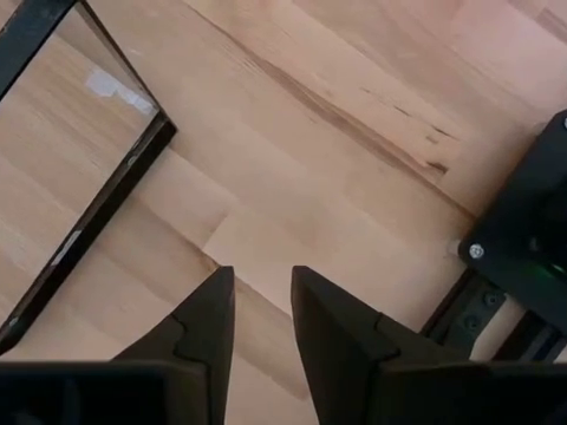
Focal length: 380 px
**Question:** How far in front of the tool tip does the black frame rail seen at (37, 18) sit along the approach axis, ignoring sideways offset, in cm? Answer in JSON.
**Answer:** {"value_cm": 1.6}

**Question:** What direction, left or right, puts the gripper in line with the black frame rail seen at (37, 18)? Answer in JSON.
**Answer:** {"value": "left"}

